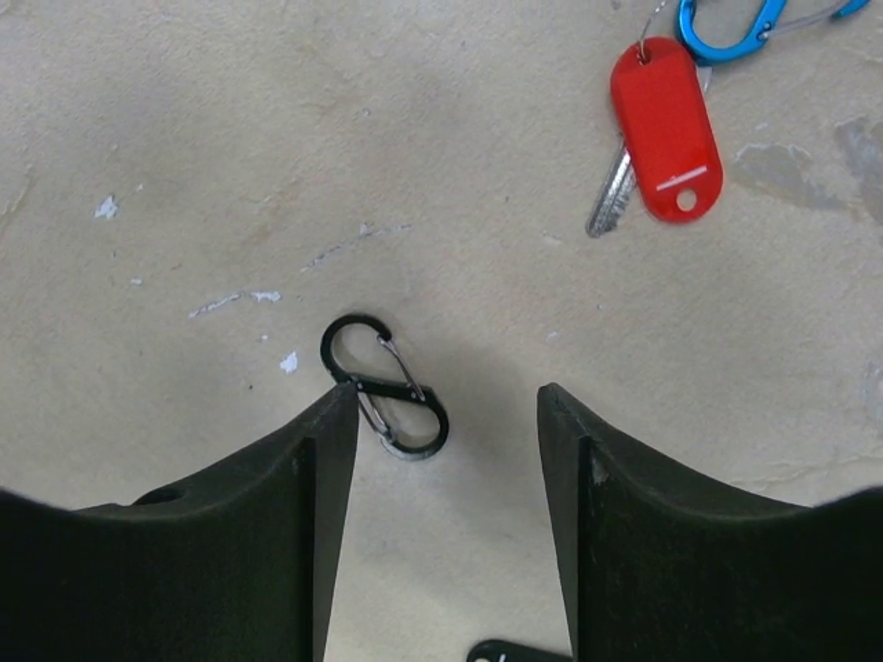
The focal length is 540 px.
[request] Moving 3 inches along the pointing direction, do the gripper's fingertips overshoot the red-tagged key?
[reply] Yes.
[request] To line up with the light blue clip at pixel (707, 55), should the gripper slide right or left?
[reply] Right.
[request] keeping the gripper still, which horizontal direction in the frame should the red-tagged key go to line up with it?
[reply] Left.
